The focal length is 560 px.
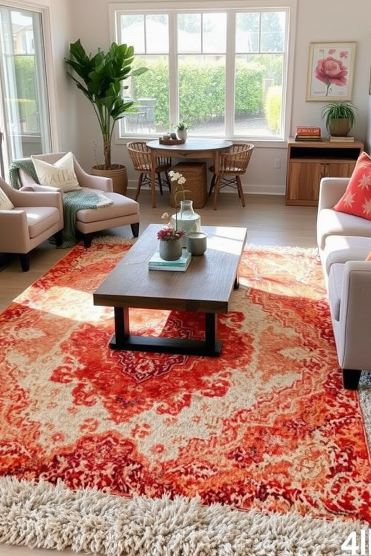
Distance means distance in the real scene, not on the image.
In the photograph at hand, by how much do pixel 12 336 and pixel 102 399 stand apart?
0.92 meters

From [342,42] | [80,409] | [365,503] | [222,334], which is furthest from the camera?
[342,42]

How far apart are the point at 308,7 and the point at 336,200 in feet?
9.46

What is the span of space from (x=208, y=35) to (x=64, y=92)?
185cm

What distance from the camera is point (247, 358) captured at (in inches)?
123

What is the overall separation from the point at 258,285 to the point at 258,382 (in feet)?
4.22

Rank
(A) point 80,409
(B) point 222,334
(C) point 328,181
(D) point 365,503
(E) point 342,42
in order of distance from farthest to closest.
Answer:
1. (E) point 342,42
2. (C) point 328,181
3. (B) point 222,334
4. (A) point 80,409
5. (D) point 365,503

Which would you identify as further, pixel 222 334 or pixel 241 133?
pixel 241 133

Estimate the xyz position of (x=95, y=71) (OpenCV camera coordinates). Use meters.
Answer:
(-1.02, -2.33, 6.11)

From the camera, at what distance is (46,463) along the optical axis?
2360 mm

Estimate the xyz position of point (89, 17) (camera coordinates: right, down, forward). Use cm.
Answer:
(-117, -317, 653)

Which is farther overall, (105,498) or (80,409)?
(80,409)

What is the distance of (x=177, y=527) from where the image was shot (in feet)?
6.72

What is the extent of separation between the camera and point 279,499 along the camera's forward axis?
217cm

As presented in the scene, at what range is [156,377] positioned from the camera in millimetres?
2955

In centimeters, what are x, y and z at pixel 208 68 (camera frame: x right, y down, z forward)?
(28, -253, 653)

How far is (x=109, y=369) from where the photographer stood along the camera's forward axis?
119 inches

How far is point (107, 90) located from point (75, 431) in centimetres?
464

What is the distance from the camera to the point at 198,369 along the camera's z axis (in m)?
3.03

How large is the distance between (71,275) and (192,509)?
2.56 metres

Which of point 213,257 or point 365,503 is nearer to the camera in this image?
point 365,503

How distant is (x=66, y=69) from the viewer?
6423 mm

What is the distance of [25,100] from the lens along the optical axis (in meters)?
5.69
